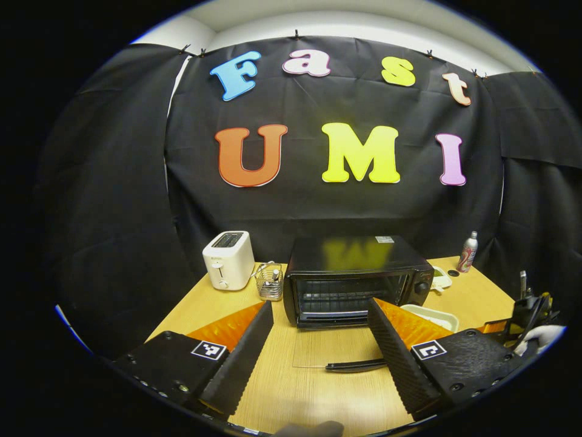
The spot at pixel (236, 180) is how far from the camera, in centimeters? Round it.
approximately 75 centimeters
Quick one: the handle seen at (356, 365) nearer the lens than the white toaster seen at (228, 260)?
yes
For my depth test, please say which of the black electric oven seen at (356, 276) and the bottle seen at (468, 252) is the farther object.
the bottle
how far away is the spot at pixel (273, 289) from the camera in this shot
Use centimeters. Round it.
approximately 51 centimeters
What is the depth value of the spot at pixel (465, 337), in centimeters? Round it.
approximately 5 centimeters
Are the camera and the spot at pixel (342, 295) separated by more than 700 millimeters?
no
